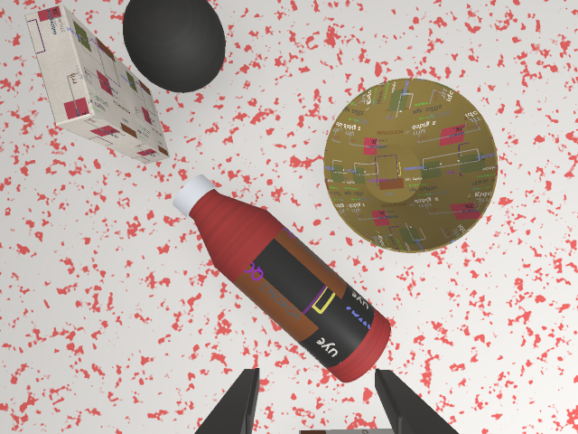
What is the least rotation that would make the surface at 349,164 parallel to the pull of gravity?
about 46 degrees

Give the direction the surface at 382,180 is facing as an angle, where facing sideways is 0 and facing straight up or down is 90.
about 90 degrees

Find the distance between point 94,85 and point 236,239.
about 11.0 centimeters

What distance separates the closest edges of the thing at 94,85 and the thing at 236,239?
about 3.6 centimeters

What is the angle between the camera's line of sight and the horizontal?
about 89 degrees

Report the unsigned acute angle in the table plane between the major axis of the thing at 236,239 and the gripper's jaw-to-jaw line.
about 42 degrees

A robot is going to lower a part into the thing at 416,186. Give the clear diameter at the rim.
about 11.6 centimeters

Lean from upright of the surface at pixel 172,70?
about 27 degrees

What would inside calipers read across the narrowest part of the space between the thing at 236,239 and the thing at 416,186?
about 3.0 centimeters

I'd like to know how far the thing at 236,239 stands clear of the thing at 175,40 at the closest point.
about 6.0 centimeters

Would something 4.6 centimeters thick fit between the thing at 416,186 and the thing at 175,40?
yes

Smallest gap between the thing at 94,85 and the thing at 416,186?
about 11.7 centimeters

